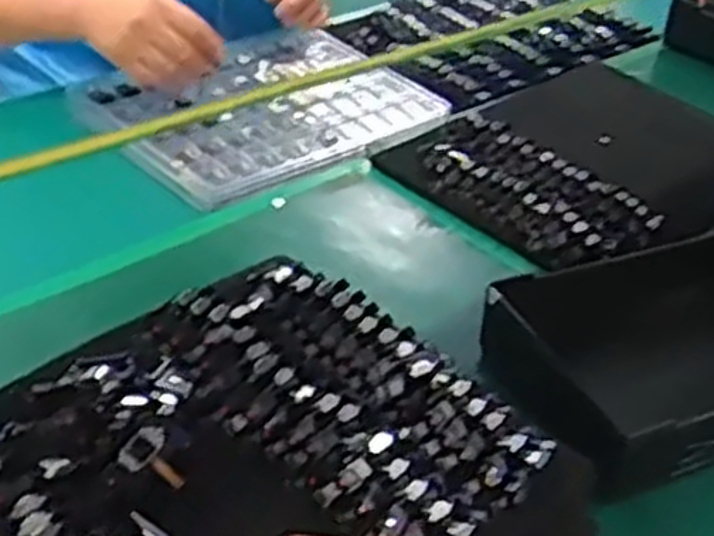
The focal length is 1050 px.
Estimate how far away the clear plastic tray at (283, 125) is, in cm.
100.4
